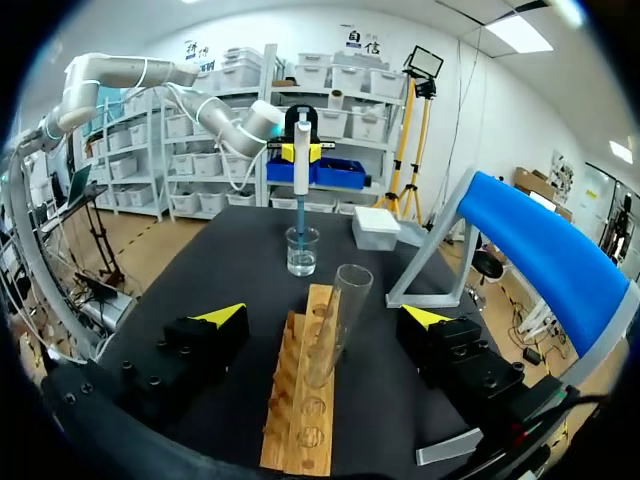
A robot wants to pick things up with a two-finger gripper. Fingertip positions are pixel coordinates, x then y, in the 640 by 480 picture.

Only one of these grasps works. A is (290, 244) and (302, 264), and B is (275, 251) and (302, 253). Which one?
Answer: A

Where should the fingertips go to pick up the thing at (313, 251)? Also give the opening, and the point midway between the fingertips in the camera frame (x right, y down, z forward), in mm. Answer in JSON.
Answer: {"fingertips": [[279, 254], [324, 257]], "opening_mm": 85, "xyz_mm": [-43, 42, 395]}

